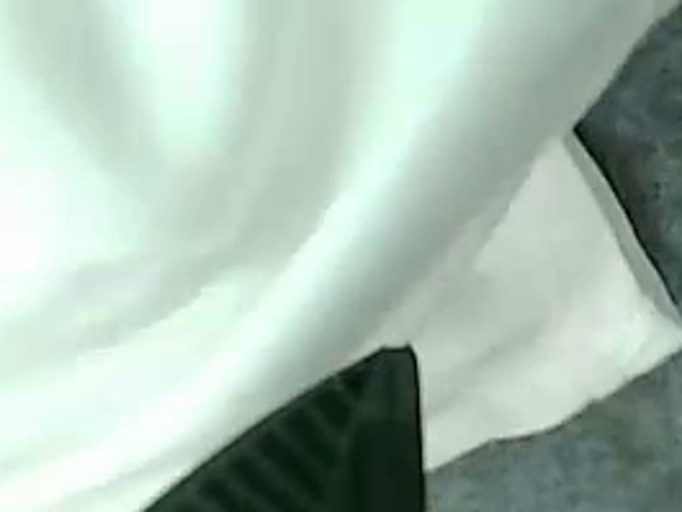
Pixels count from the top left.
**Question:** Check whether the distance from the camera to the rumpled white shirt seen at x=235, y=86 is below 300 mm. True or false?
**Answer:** true

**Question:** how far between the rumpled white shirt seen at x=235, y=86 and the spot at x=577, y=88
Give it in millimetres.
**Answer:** around 45 mm

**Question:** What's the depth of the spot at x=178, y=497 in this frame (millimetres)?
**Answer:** around 108 mm

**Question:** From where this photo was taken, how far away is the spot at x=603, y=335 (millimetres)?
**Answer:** around 183 mm

